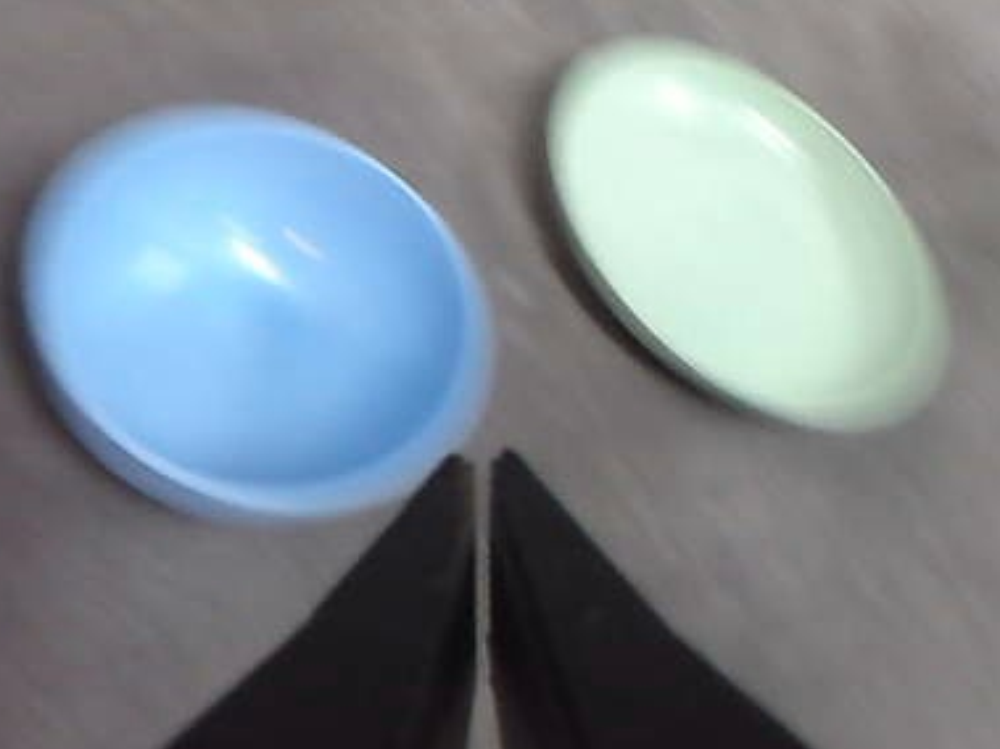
With respect to the gripper, is the blue bowl at (262,333) located on the left or on the right?
Left
How far must the fingertips go to be at the green plate at (748,246)?
Approximately 44.5 cm
Where along the depth axis is the blue bowl at (262,333), counting from the camera?
Approximately 39.8 cm
